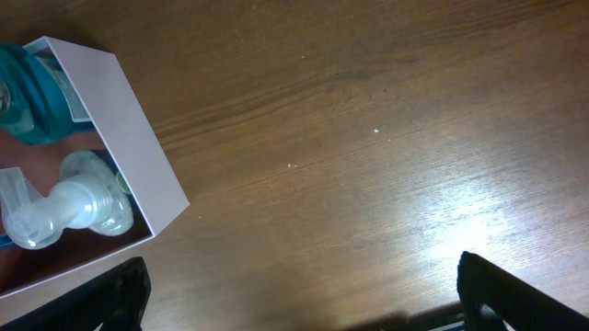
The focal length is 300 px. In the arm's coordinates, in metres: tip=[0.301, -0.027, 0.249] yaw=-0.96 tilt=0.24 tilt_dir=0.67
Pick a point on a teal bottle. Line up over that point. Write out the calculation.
Teal bottle: pixel (43, 115)
Going straight down, the gripper lands at: (296, 152)
Error right in the picture ≈ -0.191 m
Error up in the picture ≈ 0.045 m
Picture right, in the arm's axes = (cos(yaw), sin(yaw)) = (cos(-0.96), sin(-0.96)) = (0.574, -0.819)
Picture up, in the arm's axes = (-sin(yaw), cos(yaw)) = (0.819, 0.574)
Move = error right · picture right + error up · picture up = -0.191 · (0.574, -0.819) + 0.045 · (0.819, 0.574) = (-0.073, 0.182) m
Goal = tip + move = (0.301, -0.027) + (-0.073, 0.182) = (0.228, 0.155) m
Distance to move = √((-0.073)² + 0.182²) = 0.196 m
Lined up to begin with (within 0.02 m)? 0.196 ≥ 0.02, so no
